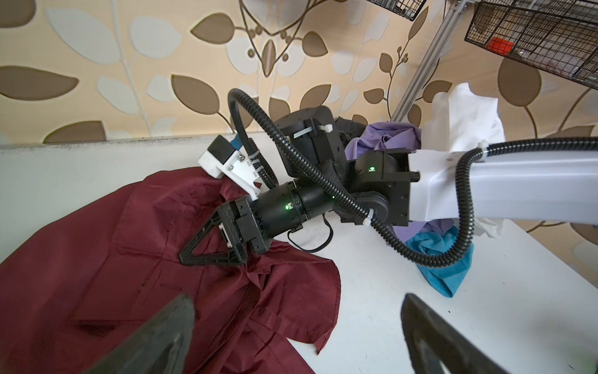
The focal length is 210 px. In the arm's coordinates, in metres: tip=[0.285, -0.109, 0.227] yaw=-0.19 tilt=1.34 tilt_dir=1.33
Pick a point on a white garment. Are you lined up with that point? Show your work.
White garment: pixel (466, 122)
Where the gripper would land if lowered straight down: below the picture
Offset right in the picture ≈ 0.294 m
Offset up in the picture ≈ 0.296 m
Picture right, in the arm's axes = (cos(yaw), sin(yaw)) = (cos(-0.19), sin(-0.19)) = (0.982, -0.189)
Picture up, in the arm's axes = (-sin(yaw), cos(yaw)) = (0.189, 0.982)
Move = offset right * picture right + offset up * picture up = 0.294 * (0.982, -0.189) + 0.296 * (0.189, 0.982) = (0.345, 0.235) m
Target = tip + move = (0.285, -0.109) + (0.345, 0.235) = (0.630, 0.126) m
Length of the move = sqrt(0.345^2 + 0.235^2) = 0.417 m
Lined up (within 0.02 m)? 0.417 >= 0.02, so no
